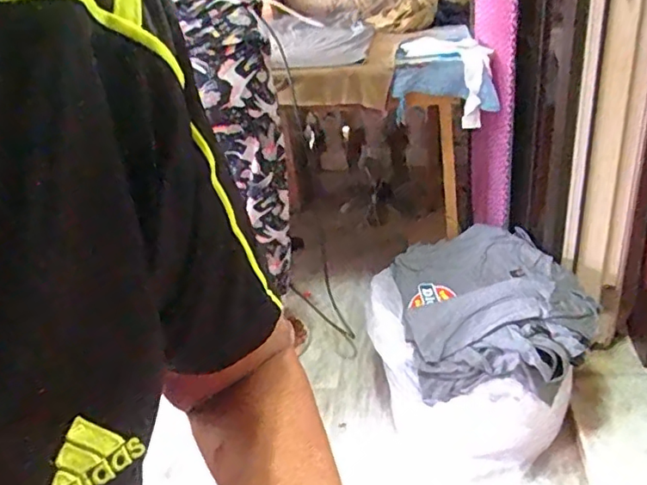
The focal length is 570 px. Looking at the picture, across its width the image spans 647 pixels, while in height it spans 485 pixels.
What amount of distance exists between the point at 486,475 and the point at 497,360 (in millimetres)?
320

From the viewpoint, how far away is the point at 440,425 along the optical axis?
1343mm

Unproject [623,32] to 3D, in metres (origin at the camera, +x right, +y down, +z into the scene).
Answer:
(0.606, -0.425, 1.127)

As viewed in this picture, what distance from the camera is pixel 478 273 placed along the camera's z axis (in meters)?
1.46

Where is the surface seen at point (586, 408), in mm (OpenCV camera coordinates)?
(642, 406, 1367)

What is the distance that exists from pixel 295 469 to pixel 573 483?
1183mm

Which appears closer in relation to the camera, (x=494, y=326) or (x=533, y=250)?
(x=494, y=326)

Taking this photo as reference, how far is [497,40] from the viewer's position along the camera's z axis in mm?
1399

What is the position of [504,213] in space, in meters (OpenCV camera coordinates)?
(0.514, -0.082, 1.600)

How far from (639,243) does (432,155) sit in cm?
103.6

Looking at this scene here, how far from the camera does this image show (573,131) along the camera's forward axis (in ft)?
4.14

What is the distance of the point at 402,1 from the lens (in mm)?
1892

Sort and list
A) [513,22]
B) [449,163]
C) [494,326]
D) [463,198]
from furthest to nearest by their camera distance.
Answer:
1. [463,198]
2. [449,163]
3. [513,22]
4. [494,326]

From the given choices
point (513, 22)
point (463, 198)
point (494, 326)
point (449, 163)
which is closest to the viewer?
point (494, 326)

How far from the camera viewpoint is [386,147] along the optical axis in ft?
8.35

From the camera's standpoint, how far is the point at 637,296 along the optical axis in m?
1.51

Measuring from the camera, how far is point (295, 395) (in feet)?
1.12

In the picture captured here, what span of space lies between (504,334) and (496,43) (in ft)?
2.38

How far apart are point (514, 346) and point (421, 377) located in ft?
0.67

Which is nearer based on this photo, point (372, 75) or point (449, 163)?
point (372, 75)

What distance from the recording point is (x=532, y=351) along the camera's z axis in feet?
3.73

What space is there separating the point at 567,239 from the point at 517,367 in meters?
0.43

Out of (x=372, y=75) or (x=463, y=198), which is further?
(x=463, y=198)
